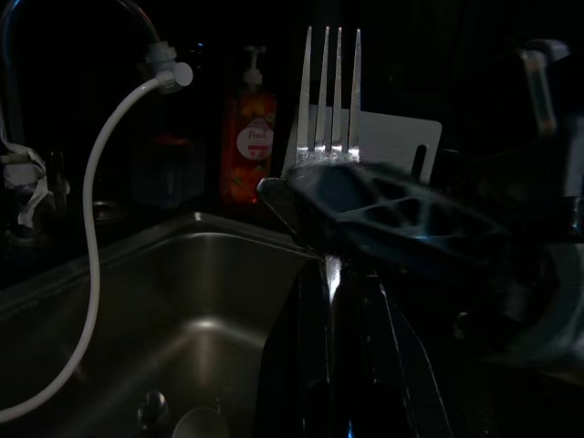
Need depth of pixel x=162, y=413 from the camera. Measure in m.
0.482 meters
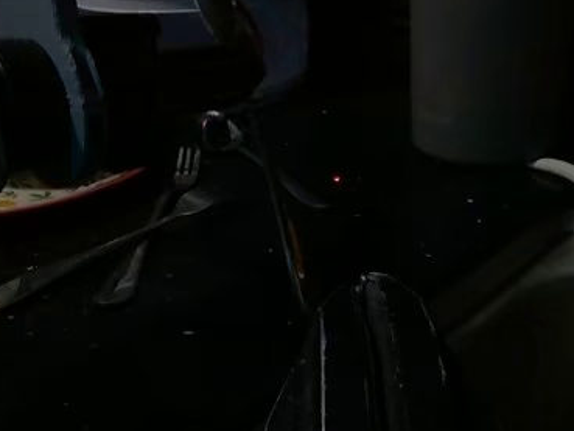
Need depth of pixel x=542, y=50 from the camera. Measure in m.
0.402 meters
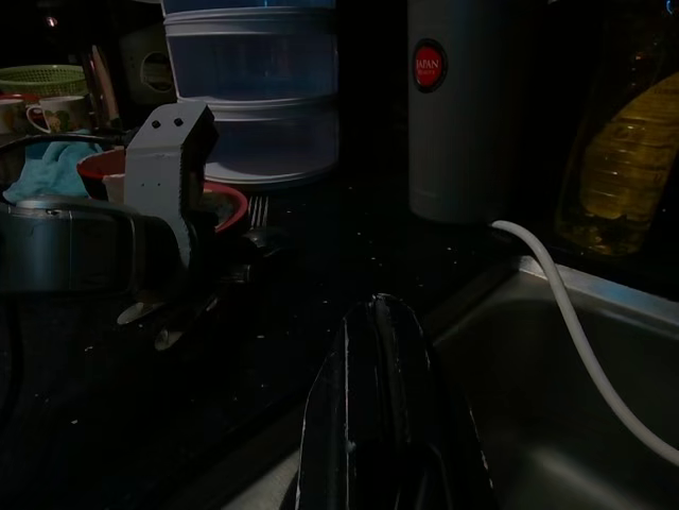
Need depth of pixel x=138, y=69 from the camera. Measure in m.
0.714 meters
